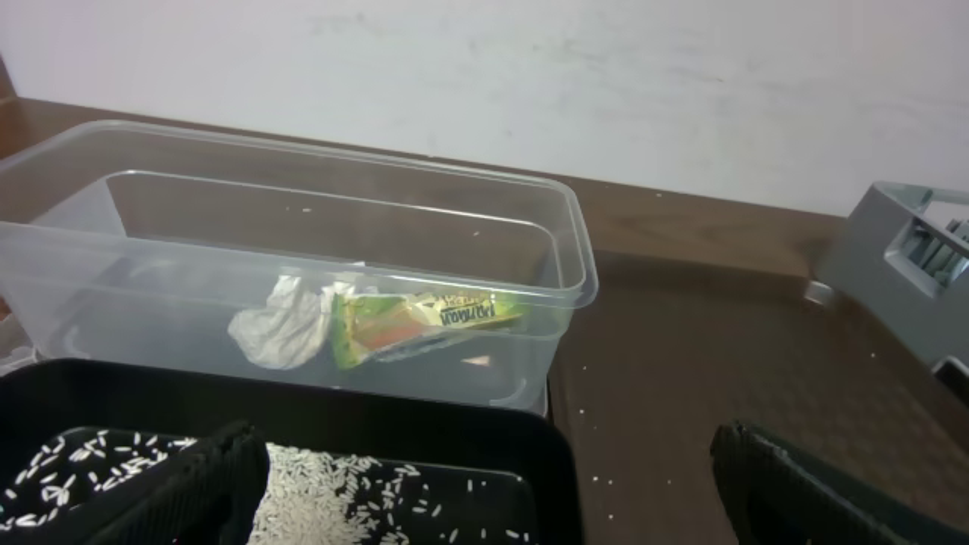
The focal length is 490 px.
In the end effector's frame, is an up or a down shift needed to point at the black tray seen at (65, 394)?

Move down.

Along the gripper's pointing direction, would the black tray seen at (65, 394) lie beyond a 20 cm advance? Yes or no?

No.

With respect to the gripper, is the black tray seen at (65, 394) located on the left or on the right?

Left, no doubt.

